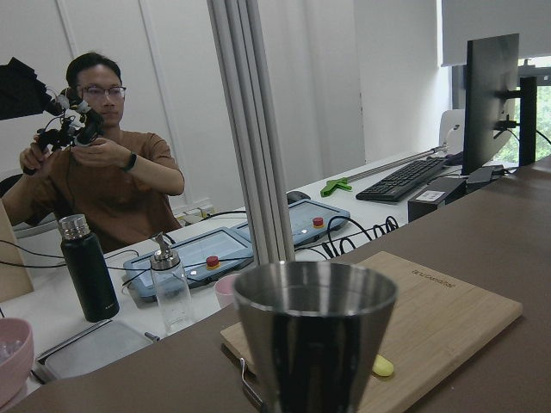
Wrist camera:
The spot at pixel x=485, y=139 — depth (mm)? 1054 millimeters
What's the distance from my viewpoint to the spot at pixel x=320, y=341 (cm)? 15.1 centimeters
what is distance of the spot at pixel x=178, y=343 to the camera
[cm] 56.6 centimeters
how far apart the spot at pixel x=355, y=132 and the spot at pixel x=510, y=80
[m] 1.365 meters
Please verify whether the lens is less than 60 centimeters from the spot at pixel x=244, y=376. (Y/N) Y
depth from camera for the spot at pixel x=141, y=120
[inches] 93.5 inches
